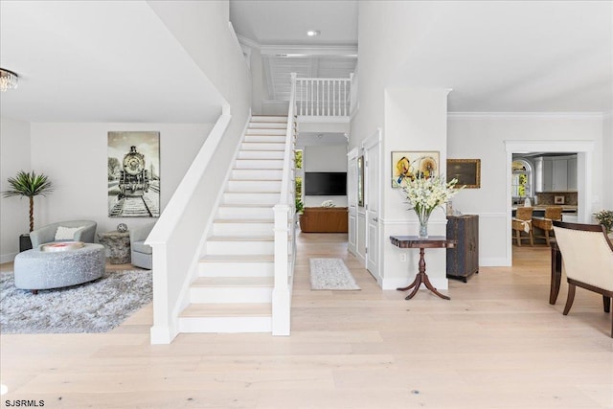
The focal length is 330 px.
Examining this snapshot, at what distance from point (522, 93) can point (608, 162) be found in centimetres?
262

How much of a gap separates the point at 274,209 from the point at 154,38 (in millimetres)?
1713

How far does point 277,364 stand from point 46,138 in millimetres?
6633

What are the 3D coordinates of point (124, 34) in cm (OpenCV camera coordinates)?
(-143, -134, 257)

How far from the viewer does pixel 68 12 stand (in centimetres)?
225

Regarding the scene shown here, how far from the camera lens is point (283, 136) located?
612 cm

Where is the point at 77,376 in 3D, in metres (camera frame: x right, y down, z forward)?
(-1.58, 1.19, 2.25)

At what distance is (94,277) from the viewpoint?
428 centimetres

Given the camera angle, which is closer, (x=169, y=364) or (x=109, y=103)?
(x=169, y=364)

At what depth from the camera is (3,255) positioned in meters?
5.81

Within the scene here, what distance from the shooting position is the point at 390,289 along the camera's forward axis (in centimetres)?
415

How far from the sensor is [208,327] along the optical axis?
9.55 feet

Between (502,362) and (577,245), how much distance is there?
1539 mm

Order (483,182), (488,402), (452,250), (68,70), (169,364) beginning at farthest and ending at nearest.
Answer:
1. (483,182)
2. (452,250)
3. (68,70)
4. (169,364)
5. (488,402)

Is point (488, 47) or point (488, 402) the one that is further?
point (488, 47)

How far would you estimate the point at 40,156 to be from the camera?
6.30 m

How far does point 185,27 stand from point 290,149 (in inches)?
79.4

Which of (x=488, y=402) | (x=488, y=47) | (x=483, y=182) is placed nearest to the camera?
(x=488, y=402)

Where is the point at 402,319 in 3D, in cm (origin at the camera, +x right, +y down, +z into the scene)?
(94, 113, 320)

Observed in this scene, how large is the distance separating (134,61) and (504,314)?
4474 millimetres

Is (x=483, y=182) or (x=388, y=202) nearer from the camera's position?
(x=388, y=202)

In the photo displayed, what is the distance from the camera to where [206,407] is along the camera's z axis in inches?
76.0

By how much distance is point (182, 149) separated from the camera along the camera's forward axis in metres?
6.48
